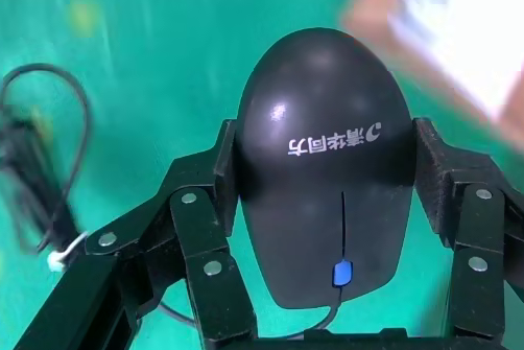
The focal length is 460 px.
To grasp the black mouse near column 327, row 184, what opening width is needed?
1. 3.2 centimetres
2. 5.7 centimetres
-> 2
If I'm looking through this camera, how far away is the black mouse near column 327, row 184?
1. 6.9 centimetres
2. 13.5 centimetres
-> 2
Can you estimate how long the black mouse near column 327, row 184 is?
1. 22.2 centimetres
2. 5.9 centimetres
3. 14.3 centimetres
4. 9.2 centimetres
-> 4
